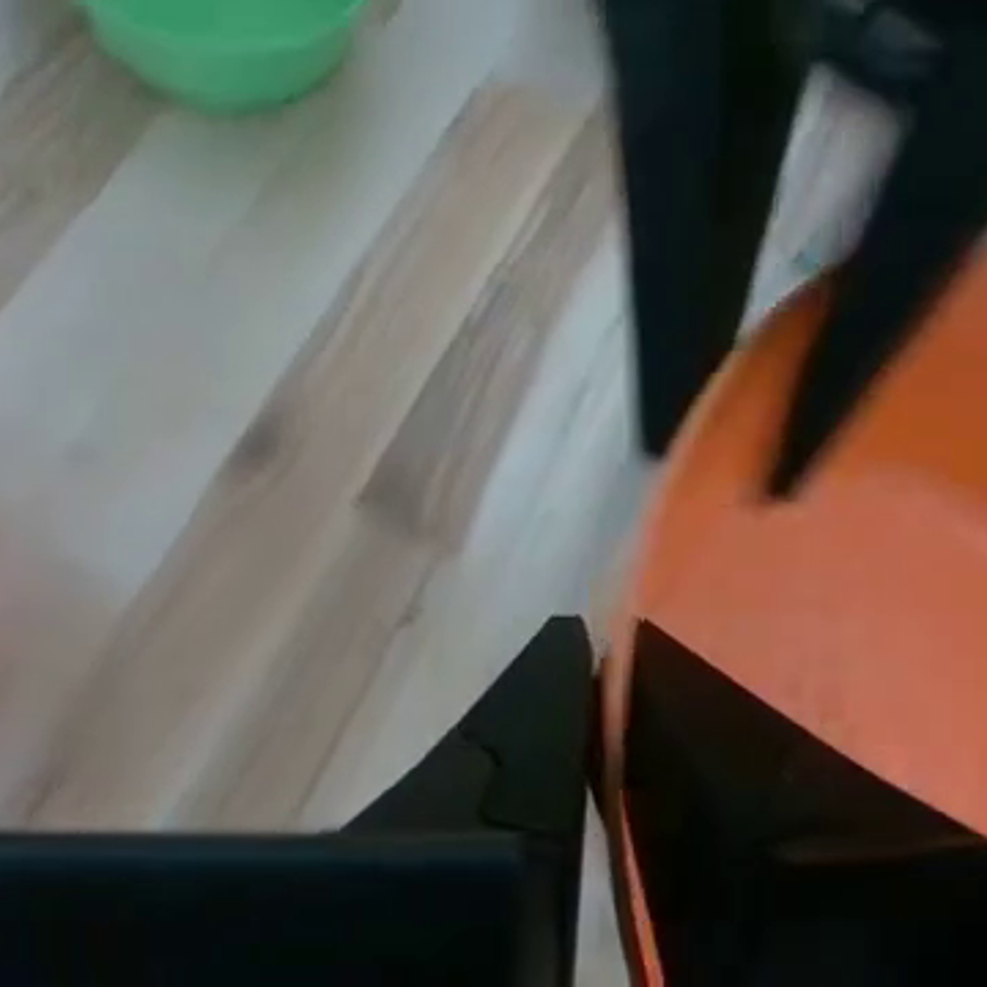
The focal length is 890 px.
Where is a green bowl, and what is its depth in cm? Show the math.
Location: (234, 53)
Opposite edges: (113, 54), (344, 54)
Size in pixels = 344 − 113 = 231 px
Physical size ≈ 8.0 cm
Depth = focal length × physical size / size in pixels = 890 × 8.0 / 231 = 30.8 cm
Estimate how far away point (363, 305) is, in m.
0.32
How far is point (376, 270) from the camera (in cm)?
32.8
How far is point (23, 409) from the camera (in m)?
0.28
